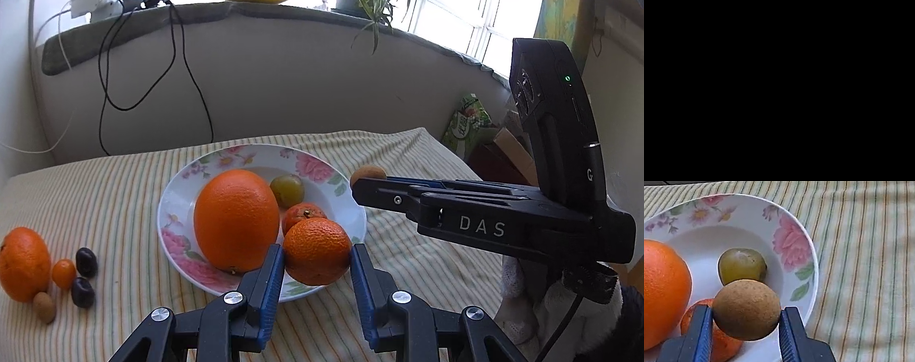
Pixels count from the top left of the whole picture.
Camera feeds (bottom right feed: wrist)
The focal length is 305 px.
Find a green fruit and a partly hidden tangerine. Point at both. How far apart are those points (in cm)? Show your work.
Green fruit: at (742, 265), depth ≈ 20.0 cm
Partly hidden tangerine: at (723, 346), depth ≈ 16.2 cm
Difference across the image ≈ 4.4 cm
Depth difference = 20.0 - 16.2 = 3.8 cm
Distance = sqrt(difference across the image^2 + depth difference^2) = sqrt(4.4^2 + 3.8^2) = 5.8 cm
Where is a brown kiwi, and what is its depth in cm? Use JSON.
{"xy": [747, 308], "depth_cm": 11.2}
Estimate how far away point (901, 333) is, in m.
0.16
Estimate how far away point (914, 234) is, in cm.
20.4
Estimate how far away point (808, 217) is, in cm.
25.5
